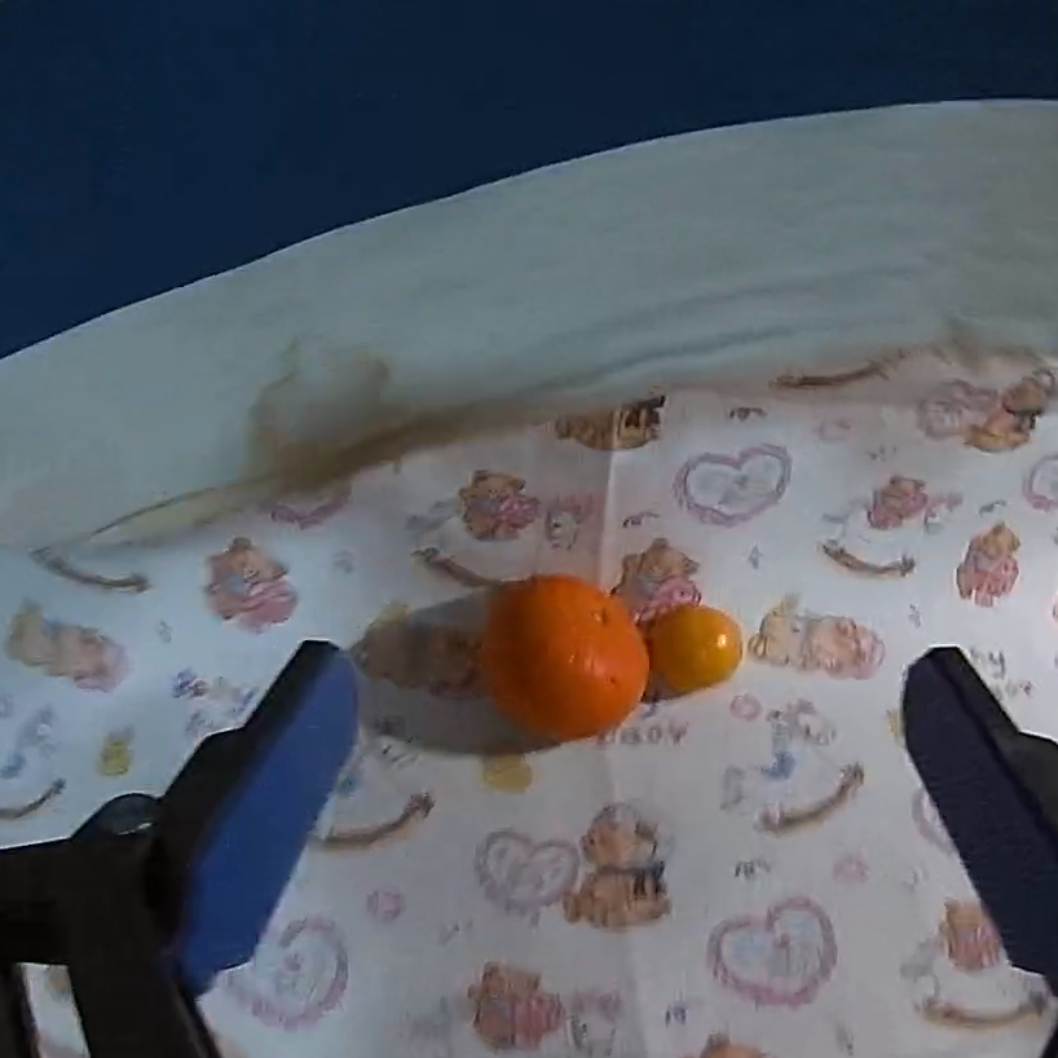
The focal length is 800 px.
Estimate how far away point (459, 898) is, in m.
0.19
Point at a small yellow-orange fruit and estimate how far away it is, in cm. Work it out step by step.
Position in the image: (693, 648)
Edge pixels: (687, 604), (704, 689)
Apparent size = sqrt((704 - 687)**2 + (689 - 604)**2) = 87 px
Actual size ~ 2.8 cm
Distance from the camera = focal length * actual size / apparent size = 800 * 2.8 / 87 = 25.7 cm
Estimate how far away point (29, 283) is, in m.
0.11
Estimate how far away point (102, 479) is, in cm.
12.6
